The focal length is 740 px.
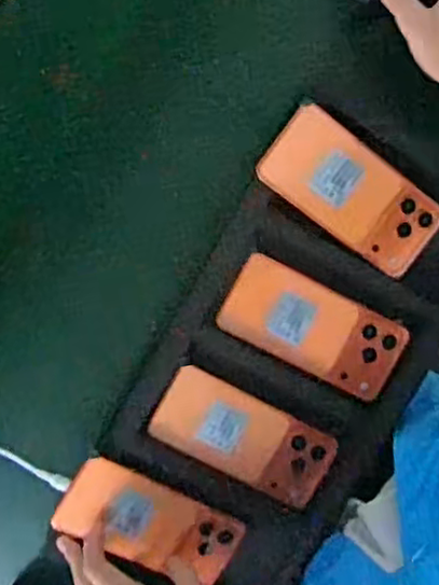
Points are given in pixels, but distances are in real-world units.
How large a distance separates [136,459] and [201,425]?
6.5 cm

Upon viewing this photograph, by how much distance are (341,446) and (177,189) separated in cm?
27.6

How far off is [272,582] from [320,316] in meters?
0.246

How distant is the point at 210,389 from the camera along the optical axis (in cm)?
67.6

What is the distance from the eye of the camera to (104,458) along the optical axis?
26.22 inches

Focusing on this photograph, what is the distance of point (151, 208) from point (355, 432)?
0.272 meters

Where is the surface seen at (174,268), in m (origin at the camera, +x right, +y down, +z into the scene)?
(-0.041, -0.022, 0.666)

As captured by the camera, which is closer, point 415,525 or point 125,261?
point 415,525

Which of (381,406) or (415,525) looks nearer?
(415,525)

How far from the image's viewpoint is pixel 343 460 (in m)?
0.674

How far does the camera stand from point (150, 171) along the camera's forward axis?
2.144 ft

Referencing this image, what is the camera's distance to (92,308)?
2.165 ft

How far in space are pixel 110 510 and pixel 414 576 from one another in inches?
10.52

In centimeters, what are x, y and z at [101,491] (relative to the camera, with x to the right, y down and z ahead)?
(-10.3, 17.6, 66.5)

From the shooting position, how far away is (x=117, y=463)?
0.670 metres

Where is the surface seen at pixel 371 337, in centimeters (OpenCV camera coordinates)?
(13.5, 4.0, 65.5)

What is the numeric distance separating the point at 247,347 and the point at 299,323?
0.052 metres

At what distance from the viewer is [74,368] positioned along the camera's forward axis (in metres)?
0.661

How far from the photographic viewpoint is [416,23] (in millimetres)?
571

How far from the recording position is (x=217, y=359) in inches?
26.47
